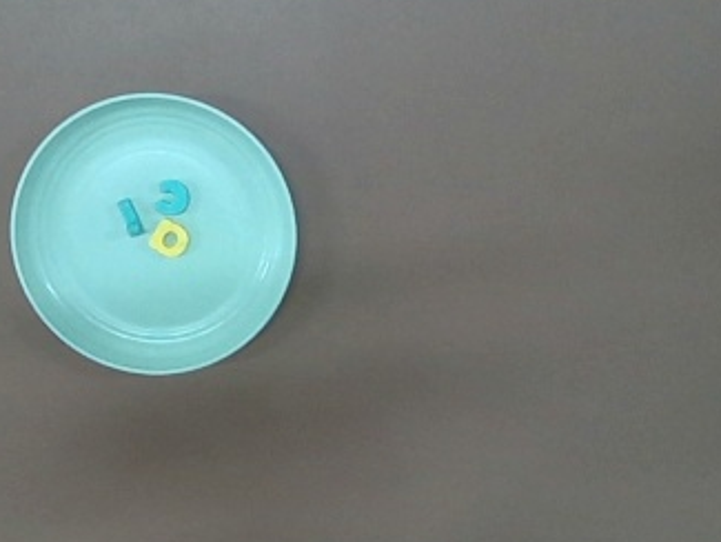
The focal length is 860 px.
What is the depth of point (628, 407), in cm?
65.5
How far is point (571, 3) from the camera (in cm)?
58.3
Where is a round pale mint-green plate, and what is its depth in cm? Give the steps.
Position in the image: (140, 309)
Opposite edges: (12, 234), (296, 234)
Apparent size = 296 - 12 = 284 px
Real size ≈ 19.7 cm
Distance from the camera = focal length × real size / apparent size = 860 × 19.7 / 284 = 59.7 cm
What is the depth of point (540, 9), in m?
0.585
